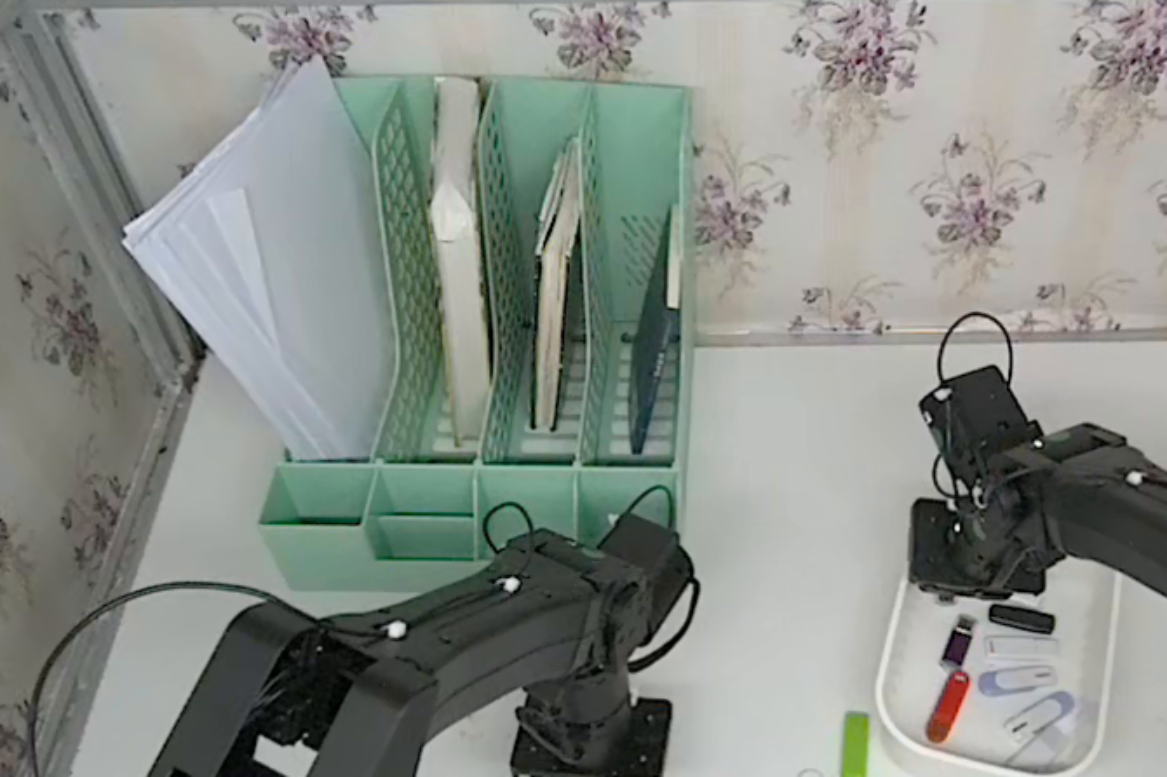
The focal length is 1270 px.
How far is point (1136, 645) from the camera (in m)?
1.016
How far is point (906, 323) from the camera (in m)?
1.268
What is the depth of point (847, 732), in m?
0.970
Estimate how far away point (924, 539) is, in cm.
95.1
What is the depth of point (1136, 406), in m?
1.215
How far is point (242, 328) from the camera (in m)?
0.965
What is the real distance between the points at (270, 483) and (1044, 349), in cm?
72.9
